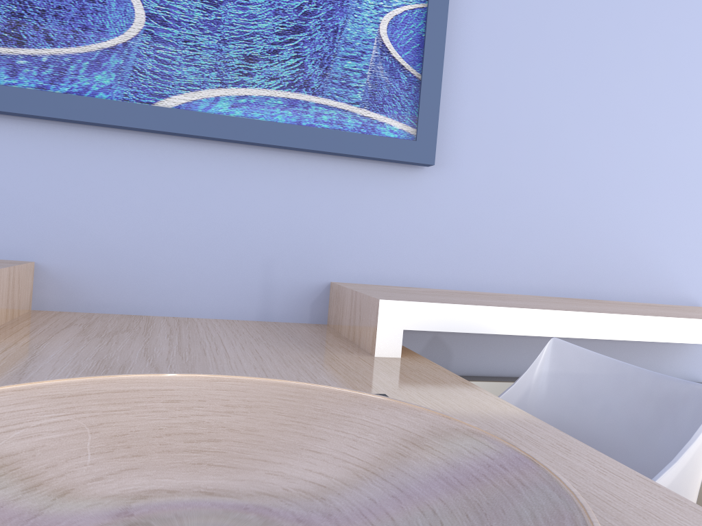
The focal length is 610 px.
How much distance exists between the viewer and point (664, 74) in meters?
1.97

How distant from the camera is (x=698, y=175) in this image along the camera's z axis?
79.9 inches

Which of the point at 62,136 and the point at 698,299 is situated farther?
the point at 698,299

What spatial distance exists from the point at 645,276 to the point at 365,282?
0.96m

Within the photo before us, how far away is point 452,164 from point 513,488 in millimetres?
1455

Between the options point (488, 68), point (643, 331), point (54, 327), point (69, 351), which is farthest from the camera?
point (488, 68)

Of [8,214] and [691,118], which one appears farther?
[691,118]

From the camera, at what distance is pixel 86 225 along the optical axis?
61.1 inches

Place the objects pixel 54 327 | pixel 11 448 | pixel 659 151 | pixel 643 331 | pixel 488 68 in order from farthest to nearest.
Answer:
1. pixel 659 151
2. pixel 488 68
3. pixel 643 331
4. pixel 54 327
5. pixel 11 448

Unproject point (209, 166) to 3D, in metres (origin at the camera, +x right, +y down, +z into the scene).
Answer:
(-0.38, -0.26, 1.62)

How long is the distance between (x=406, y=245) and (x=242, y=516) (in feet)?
4.43

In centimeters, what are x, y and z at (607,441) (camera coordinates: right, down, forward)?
(48, 33, 113)

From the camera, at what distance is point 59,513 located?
435 mm

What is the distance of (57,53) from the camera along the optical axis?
1453mm

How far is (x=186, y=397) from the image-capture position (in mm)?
603

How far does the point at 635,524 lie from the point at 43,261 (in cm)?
144

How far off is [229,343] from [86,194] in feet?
1.95

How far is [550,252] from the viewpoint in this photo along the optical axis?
6.24 feet

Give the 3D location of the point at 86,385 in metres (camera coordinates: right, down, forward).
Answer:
(-0.25, 0.12, 0.58)

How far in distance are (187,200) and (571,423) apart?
108 cm

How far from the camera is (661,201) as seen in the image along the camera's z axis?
6.55 feet

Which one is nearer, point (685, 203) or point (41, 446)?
point (41, 446)

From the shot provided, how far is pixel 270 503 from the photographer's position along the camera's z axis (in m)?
0.49
